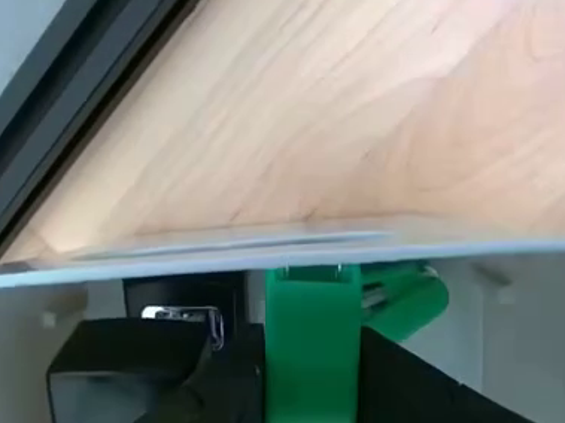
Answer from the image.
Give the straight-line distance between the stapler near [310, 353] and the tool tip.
23 millimetres
